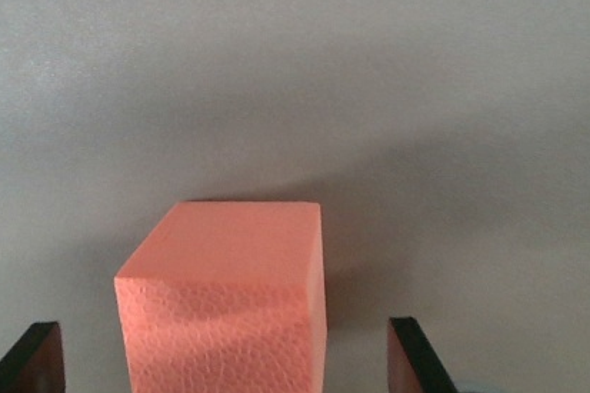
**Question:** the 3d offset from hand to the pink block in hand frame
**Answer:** The move is 0.002 meters left, 0.010 meters up and 0.002 meters forward.

